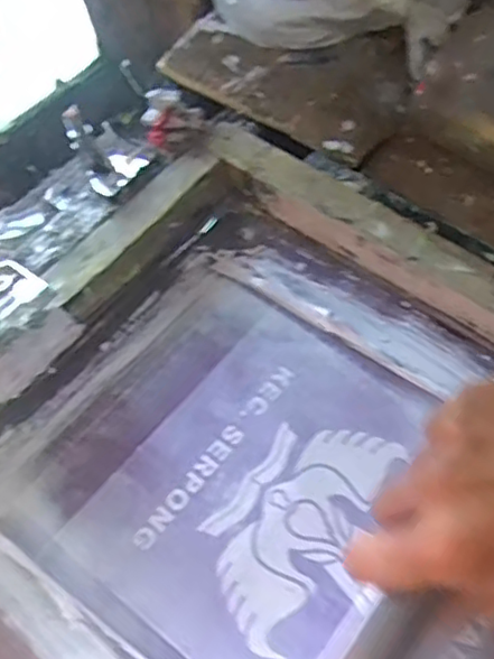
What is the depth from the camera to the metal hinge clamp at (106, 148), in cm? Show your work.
Edges: (61, 114), (148, 171)
Physical size parallel to the image plane ≈ 7.2 cm
Apparent size = √((148 − 61)² + (171 − 114)²) = 104 px
Focal length ≈ 680 px
Depth = focal length × physical size ÷ apparent size = 680 × 7.2 ÷ 104 = 47.1 cm
